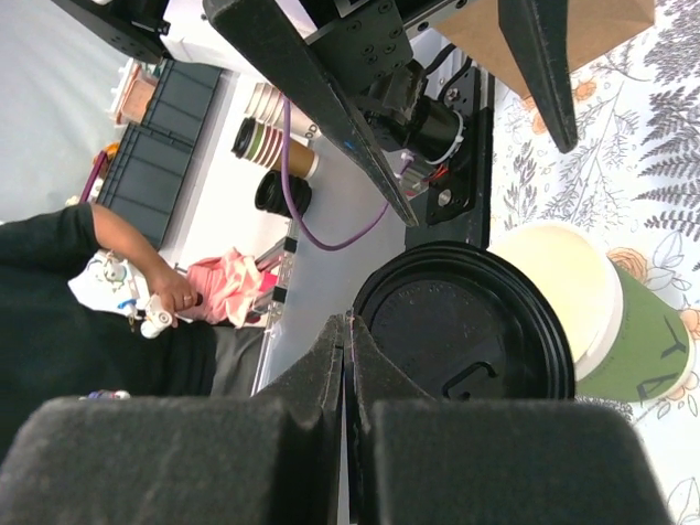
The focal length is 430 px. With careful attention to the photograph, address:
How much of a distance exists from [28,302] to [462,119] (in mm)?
885

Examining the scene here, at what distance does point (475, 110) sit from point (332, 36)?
0.341 metres

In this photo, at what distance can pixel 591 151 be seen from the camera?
34.3cm

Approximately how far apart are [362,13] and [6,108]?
2.756 metres

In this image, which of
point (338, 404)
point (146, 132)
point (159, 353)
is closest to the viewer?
point (338, 404)

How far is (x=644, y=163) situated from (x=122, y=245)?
0.999 metres

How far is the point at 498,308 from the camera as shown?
0.173 m

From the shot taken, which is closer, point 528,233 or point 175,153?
point 528,233

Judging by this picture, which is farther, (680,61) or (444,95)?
(444,95)

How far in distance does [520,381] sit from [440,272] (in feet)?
0.168

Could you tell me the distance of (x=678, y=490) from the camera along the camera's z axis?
0.742 feet

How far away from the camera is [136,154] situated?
2182mm

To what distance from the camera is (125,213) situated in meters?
2.120

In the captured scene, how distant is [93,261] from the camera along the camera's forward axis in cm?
94.9

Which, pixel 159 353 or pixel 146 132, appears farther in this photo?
pixel 146 132

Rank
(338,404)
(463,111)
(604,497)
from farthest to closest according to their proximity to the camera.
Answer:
(463,111) → (338,404) → (604,497)

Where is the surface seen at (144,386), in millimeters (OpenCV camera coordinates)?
(-445, 269, 932)

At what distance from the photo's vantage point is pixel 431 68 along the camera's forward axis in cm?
53.4

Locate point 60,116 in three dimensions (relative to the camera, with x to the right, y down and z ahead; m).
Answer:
(-1.549, -0.780, 2.294)

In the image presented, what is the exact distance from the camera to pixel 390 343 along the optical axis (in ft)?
0.543

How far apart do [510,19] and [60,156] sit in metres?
2.666

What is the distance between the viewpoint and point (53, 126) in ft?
7.461

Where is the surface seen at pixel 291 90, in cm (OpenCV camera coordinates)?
(-2.3, -6.7, 17.0)
